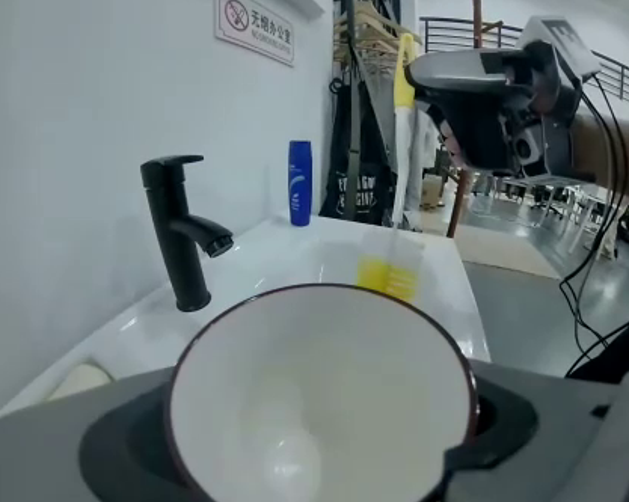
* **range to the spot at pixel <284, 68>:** 448 millimetres
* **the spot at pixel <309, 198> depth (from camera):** 481 millimetres
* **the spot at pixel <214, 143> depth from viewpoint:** 345 millimetres
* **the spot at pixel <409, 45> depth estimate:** 146 millimetres
